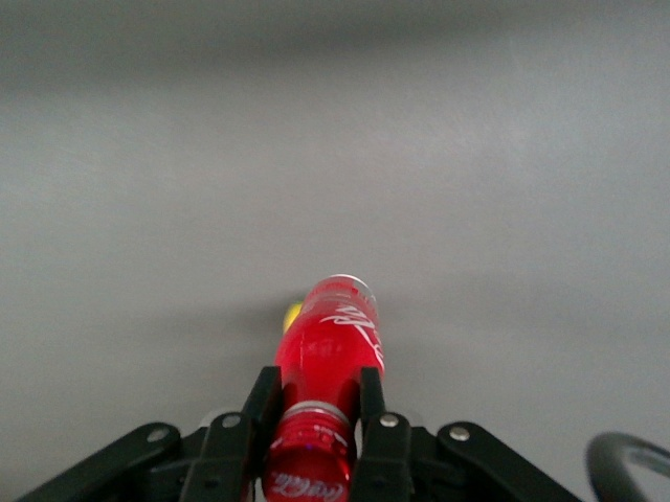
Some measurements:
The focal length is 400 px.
> Checking: how far is the spot at [192, 70] from my camera right now? [centimeters]
41.4 cm from the camera.
> Which one is less deep in the scene, the spot at [320, 55] or the coke bottle at [330, 346]?
The closer one is the coke bottle at [330, 346].
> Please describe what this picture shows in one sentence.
A black two-fingered gripper is positioned around a red Coca-Cola container against a plain grey surface, with a small yellow object partly hidden behind the container.
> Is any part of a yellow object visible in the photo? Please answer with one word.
Yes
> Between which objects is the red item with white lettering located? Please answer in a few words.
Between the black gripper fingers.
